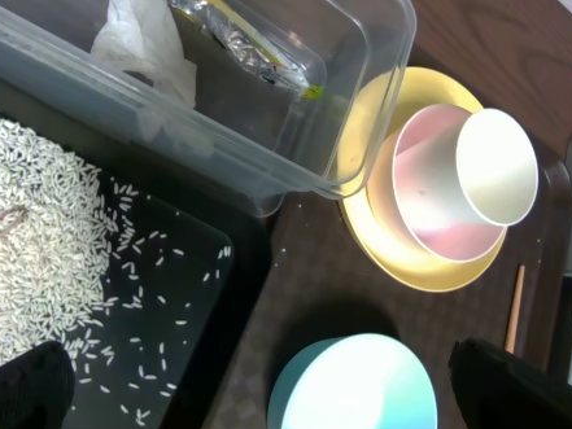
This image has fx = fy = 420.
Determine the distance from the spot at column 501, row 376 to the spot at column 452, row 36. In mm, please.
405
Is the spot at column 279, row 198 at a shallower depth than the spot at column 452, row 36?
yes
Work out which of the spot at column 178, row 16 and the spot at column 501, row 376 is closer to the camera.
spot at column 501, row 376
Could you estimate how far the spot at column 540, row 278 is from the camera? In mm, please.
427
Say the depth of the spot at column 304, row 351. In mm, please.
297
